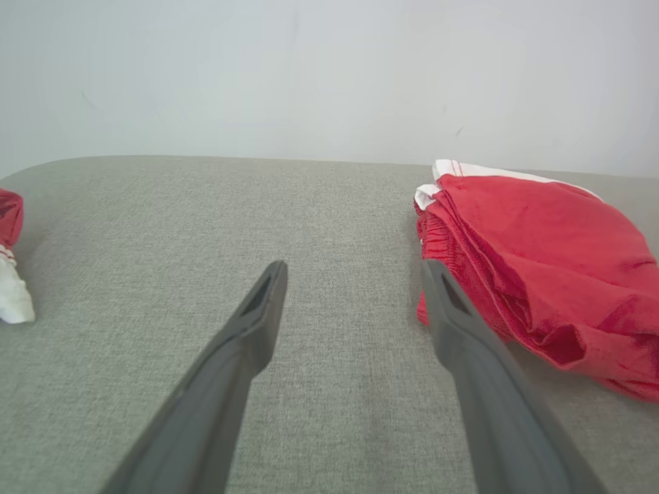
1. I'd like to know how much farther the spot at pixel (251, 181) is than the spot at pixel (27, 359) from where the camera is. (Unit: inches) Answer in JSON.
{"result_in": 6.7}
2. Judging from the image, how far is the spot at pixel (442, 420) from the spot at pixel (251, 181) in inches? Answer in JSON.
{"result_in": 11.0}
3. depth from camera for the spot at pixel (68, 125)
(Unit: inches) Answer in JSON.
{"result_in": 21.7}
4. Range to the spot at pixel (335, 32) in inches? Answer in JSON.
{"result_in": 19.2}
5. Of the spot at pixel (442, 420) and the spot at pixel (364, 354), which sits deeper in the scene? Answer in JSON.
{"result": "spot at pixel (364, 354)"}
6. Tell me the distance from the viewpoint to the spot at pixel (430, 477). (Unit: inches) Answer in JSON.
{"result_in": 5.4}
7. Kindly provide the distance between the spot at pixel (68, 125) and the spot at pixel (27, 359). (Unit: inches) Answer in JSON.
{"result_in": 20.5}
